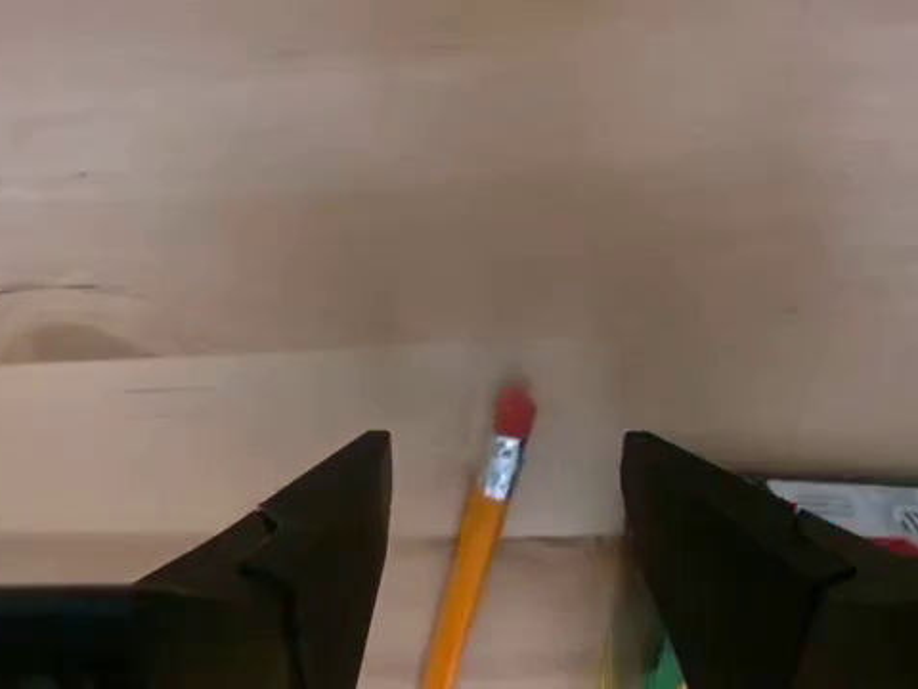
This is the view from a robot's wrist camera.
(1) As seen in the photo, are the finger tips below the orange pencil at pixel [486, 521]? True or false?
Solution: False.
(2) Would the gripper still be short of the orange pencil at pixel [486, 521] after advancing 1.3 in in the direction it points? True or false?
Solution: False.
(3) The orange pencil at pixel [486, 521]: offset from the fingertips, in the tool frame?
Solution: Left 0.2 in, down 1.0 in, forward 0.6 in.
